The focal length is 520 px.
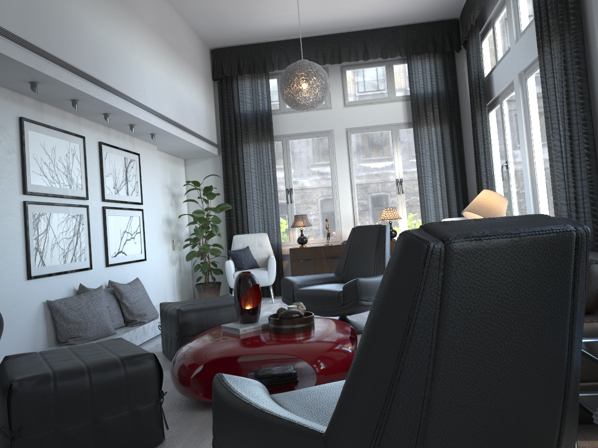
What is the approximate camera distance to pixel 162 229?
226 inches

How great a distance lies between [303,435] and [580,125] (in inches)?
122

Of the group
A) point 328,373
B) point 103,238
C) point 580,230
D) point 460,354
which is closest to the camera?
point 460,354

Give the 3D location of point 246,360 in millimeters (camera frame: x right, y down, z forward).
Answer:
(-325, 978, 3220)

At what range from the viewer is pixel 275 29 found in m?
6.37

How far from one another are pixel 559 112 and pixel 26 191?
3679 millimetres

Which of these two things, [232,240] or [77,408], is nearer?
[77,408]

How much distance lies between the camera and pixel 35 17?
309 centimetres

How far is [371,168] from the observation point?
6.66 m

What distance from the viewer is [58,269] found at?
12.3 feet

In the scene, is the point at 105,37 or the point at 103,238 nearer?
the point at 105,37

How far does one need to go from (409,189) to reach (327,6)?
244 cm

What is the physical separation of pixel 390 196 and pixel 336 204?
707mm

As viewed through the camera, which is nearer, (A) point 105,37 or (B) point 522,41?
(A) point 105,37

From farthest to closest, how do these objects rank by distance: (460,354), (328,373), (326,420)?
(328,373) → (326,420) → (460,354)

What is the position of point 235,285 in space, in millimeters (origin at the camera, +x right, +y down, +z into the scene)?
(-350, 451, 2836)

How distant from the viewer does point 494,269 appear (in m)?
0.85

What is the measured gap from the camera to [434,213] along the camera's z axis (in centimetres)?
640

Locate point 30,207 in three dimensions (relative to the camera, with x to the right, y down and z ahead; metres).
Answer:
(-1.80, 0.03, 3.48)

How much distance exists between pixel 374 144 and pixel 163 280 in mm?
3097

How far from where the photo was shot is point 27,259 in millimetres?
3409

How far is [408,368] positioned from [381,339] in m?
0.06

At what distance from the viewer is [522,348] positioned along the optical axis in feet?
2.97
